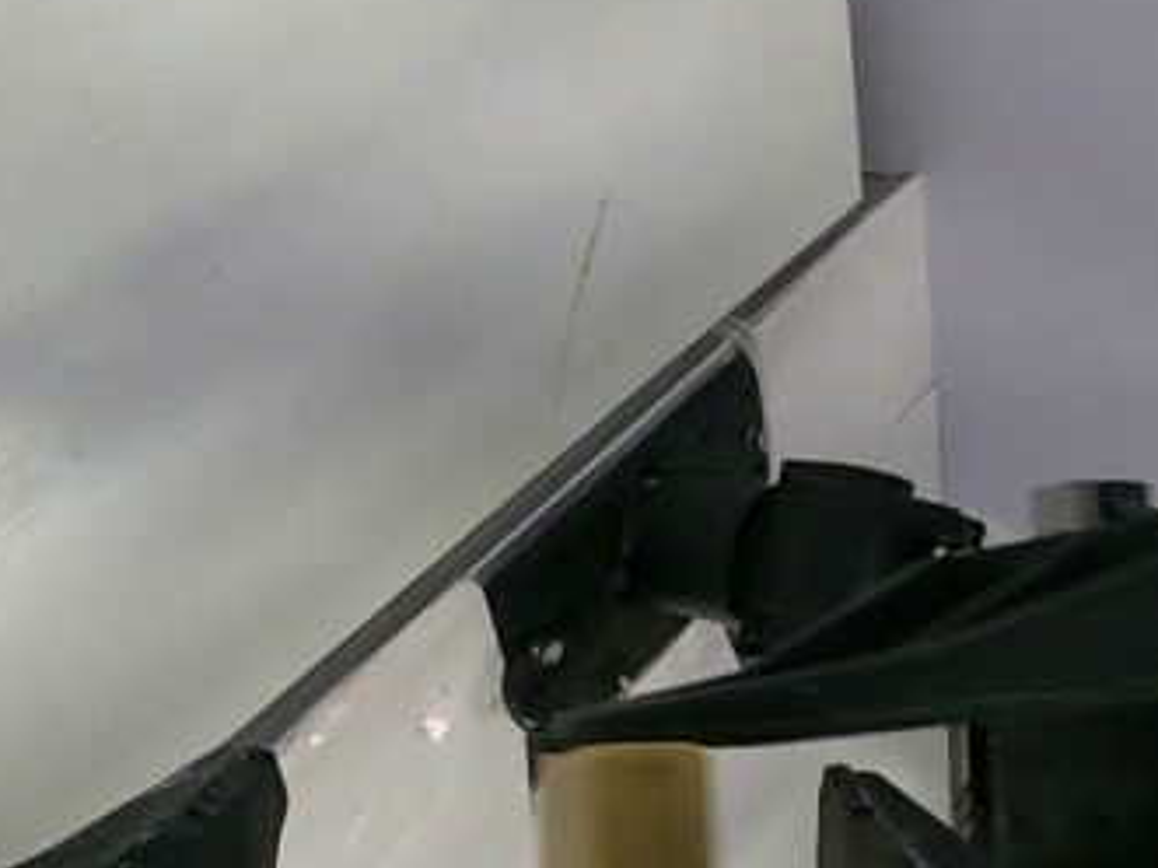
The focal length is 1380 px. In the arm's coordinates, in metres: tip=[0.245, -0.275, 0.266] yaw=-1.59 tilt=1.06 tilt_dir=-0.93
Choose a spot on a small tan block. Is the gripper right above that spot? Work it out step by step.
Small tan block: pixel (624, 848)
Spot straight below the gripper: (538, 785)
Offset right in the picture ~ -0.002 m
Offset up in the picture ~ -0.002 m
Picture right, in the arm's axes = (cos(yaw), sin(yaw)) = (cos(-1.59), sin(-1.59)) = (-0.019, -1.000)
Picture up, in the arm's axes = (-sin(yaw), cos(yaw)) = (1.000, -0.019)
Move = offset right * picture right + offset up * picture up = -0.002 * (-0.019, -1.000) + (-0.002) * (1.000, -0.019) = (-0.002, 0.002) m
Goal = tip + move = (0.245, -0.275) + (-0.002, 0.002) = (0.243, -0.273) m
Distance to move = sqrt((-0.002)**2 + 0.002**2) = 0.003 m
Lined up (within 0.02 m)? 0.003 < 0.02, so yes
